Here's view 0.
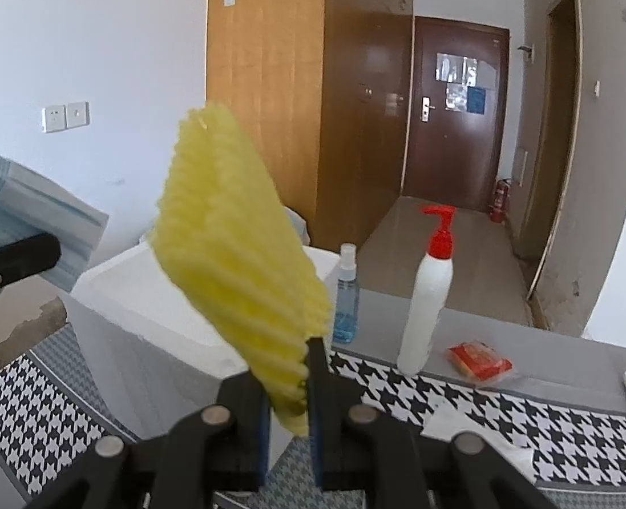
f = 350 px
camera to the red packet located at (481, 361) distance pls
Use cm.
38 cm, roughly.
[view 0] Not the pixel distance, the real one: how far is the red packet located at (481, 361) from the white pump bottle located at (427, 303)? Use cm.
I'd say 12 cm.
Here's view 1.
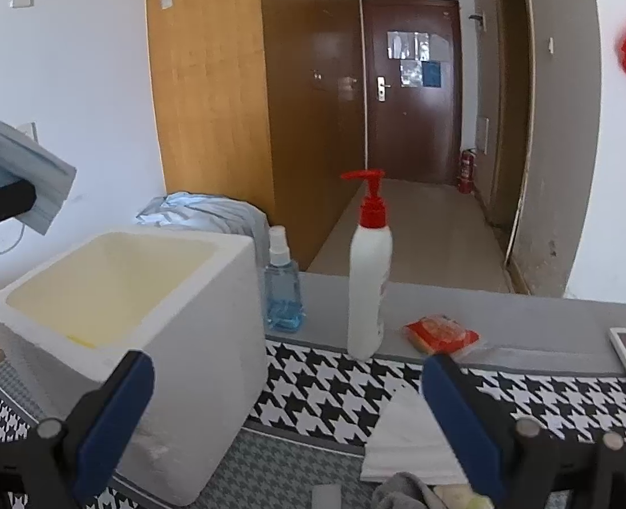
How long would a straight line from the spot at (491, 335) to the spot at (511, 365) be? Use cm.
6 cm or so.
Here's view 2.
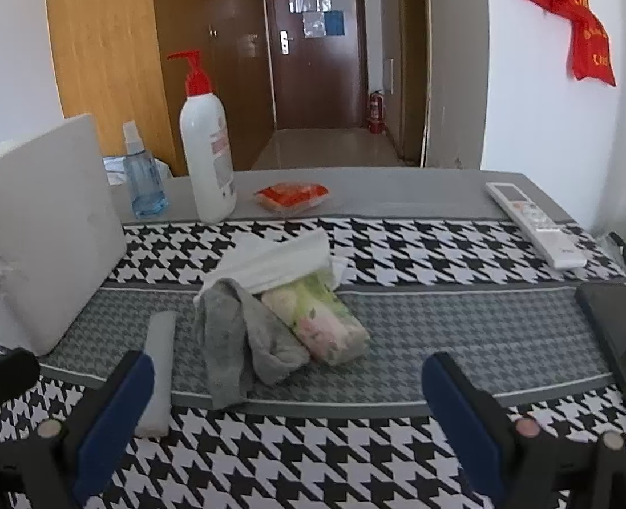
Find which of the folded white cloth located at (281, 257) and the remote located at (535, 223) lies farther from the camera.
That's the remote.
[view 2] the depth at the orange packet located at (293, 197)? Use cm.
That's 39 cm.
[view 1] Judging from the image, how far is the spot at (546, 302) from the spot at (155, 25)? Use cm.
Estimated: 172 cm.
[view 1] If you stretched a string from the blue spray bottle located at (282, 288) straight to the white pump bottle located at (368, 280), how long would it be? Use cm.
It's about 11 cm.
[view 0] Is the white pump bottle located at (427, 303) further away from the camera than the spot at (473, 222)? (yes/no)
no
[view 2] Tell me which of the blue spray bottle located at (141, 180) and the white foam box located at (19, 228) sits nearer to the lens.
Pretty sure it's the white foam box.
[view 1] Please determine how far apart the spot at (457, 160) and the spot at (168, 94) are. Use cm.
Just about 304 cm.
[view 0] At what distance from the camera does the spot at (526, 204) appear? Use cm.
I'd say 245 cm.
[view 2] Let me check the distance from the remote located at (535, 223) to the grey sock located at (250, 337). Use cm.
Looks like 32 cm.
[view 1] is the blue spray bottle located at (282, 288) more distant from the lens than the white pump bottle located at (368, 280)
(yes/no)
yes
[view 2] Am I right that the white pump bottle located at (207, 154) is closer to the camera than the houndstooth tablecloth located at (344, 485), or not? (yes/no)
no
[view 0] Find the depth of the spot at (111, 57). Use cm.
96 cm or so.
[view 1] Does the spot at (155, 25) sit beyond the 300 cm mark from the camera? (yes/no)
no
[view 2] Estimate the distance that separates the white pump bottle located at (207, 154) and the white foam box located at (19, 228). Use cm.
Straight line: 21 cm.
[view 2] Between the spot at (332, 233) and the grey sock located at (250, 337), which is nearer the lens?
Looks like the grey sock located at (250, 337).
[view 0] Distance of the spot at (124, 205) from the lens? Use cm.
Around 123 cm.
